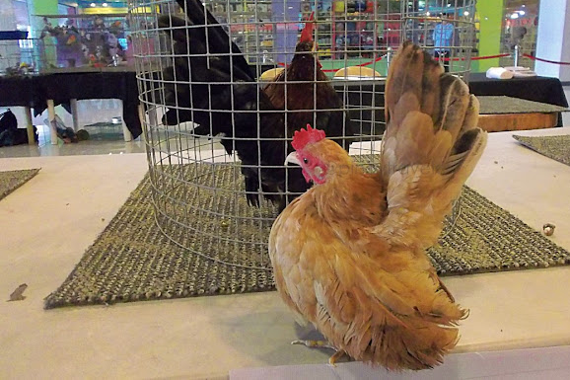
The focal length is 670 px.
[INFO] object width the golden chicken seen at column 382, row 224: 12.3 centimetres
[INFO] the golden chicken seen at column 382, row 224 overall length: 27.3 centimetres
[INFO] distance camera to the gray woven mat seen at column 198, row 267: 73.0 centimetres
